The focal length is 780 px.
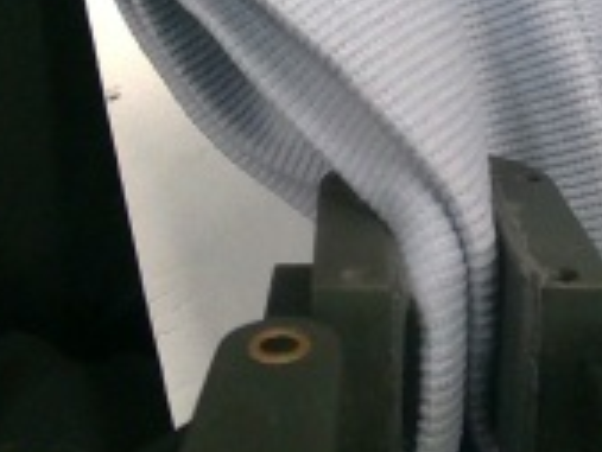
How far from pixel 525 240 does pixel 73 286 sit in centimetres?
23.6

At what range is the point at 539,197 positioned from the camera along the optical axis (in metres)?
0.095

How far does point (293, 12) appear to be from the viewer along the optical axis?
3.37 inches

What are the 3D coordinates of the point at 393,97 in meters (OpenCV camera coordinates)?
(0.011, -0.015, 0.088)

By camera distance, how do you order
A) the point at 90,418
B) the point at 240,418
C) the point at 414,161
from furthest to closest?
the point at 90,418 > the point at 414,161 > the point at 240,418

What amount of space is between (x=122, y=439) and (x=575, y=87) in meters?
0.218

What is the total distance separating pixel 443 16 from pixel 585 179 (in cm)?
3.4

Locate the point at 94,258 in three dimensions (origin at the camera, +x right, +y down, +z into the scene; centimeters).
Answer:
(-7.5, 1.1, 29.3)

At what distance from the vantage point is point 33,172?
0.284m

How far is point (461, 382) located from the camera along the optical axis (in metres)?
0.087

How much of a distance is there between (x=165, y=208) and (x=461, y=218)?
8.4 centimetres

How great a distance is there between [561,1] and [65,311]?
0.769 ft

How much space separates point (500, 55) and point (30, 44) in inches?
8.42

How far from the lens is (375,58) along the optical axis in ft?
0.290

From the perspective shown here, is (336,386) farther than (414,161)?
No

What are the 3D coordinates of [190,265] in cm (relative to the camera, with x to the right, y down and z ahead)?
(-2.1, 0.7, 15.5)

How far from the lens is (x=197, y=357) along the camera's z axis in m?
0.147

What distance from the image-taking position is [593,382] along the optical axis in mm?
75

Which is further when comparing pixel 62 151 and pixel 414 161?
pixel 62 151

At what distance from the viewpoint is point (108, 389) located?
0.291 m

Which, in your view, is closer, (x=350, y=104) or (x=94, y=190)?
(x=350, y=104)

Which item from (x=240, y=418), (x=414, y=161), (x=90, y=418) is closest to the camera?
(x=240, y=418)

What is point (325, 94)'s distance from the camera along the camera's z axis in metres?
0.094
